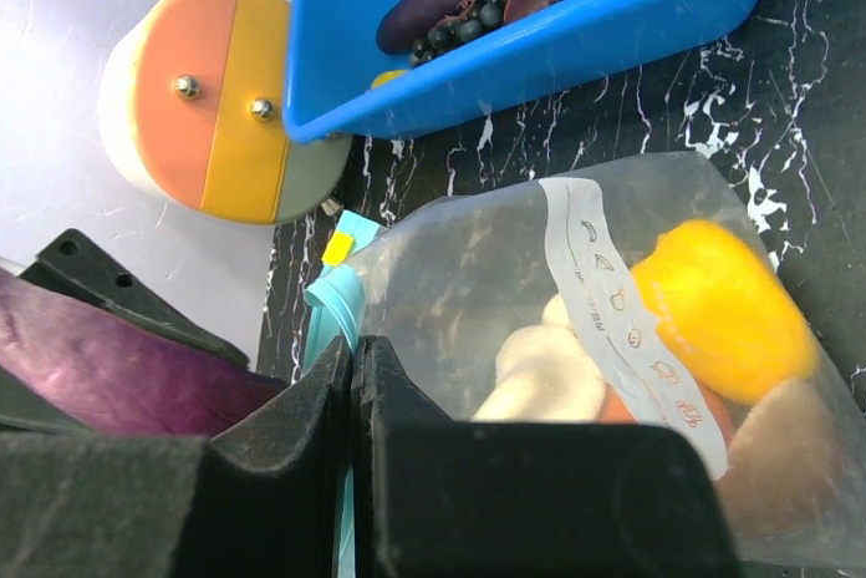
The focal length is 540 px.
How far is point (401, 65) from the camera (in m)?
0.57
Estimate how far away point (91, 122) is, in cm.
65.9
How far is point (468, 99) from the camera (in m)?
0.43
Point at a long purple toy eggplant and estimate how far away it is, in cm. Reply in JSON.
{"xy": [141, 385], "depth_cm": 18.0}
